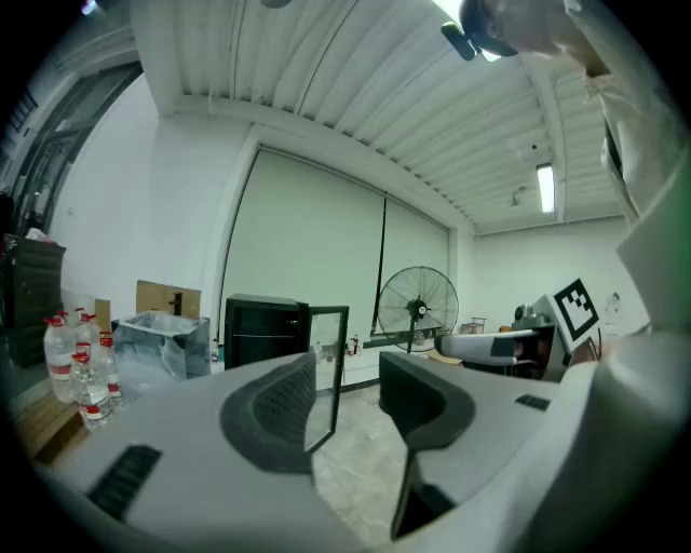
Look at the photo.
### Find the depth of the fridge @ 260,329. I need it in metres.
Estimated at 0.72 meters.

### Depth estimate for point 463,287, please. I need it in metres.
2.94 meters or so.

### Which sits closer to the camera, point 450,211 or point 389,317, in this frame?
Point 389,317 is nearer the lens.

### depth from camera for point 470,314
I need it in metres.
3.12 meters, roughly.

### How far into the scene is point 258,328, counting from the camera? I need it in metres.
Roughly 0.71 meters.

